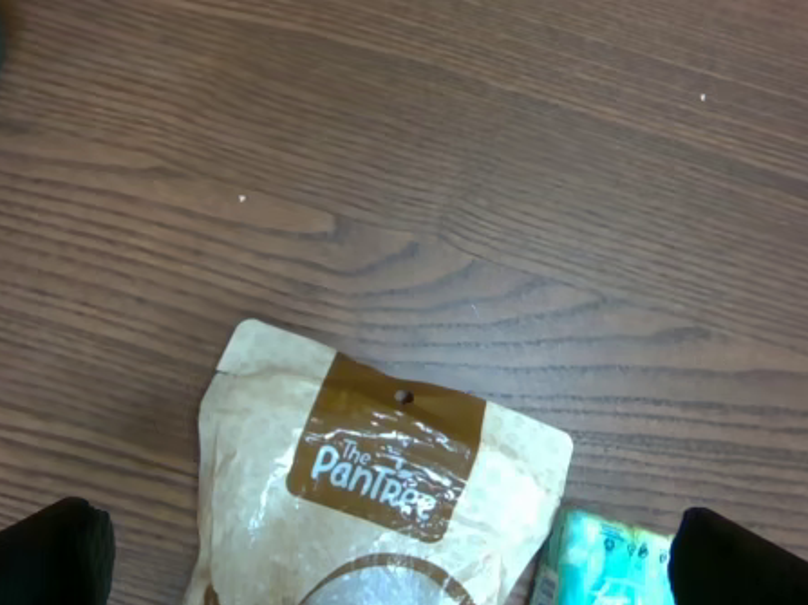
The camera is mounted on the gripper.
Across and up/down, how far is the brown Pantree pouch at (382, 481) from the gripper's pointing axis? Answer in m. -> Move 0.001 metres to the left and 0.083 metres down.
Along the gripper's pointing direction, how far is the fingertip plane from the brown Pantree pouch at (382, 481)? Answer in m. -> I'd say 0.109 metres.
